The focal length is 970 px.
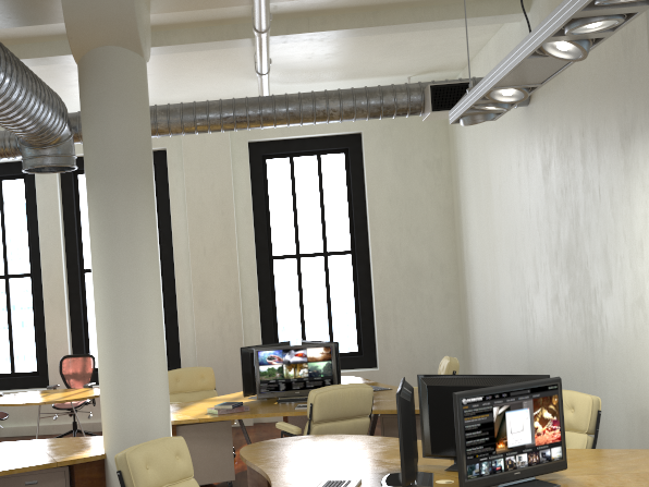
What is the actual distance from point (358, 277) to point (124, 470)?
28.3 ft

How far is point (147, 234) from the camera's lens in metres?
6.98

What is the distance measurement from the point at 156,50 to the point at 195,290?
453cm

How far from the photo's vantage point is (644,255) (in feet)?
23.4

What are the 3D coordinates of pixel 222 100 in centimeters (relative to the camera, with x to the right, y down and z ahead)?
(-101, -140, 956)

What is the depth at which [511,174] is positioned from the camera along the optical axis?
10.6 metres

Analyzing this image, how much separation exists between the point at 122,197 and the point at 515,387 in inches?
124

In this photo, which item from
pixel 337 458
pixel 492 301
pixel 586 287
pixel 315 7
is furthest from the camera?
pixel 492 301

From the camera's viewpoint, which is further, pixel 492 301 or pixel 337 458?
pixel 492 301

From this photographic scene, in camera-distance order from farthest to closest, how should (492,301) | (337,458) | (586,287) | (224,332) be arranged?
(224,332)
(492,301)
(586,287)
(337,458)

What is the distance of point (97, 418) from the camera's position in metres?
13.3

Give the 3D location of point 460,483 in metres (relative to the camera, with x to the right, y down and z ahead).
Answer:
(0.67, 1.21, 4.97)

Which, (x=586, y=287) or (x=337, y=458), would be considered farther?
(x=586, y=287)

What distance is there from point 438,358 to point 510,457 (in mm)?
8480

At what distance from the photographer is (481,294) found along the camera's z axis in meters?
12.3

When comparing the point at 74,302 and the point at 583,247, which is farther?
the point at 74,302

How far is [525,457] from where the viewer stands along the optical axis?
207 inches

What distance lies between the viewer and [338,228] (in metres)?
21.7

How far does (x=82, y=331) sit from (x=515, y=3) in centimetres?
745

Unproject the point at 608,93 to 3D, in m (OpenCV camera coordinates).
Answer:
(2.07, -1.11, 7.65)

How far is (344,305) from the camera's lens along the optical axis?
21624mm

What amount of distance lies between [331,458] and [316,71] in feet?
21.4

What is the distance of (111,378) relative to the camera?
22.5ft
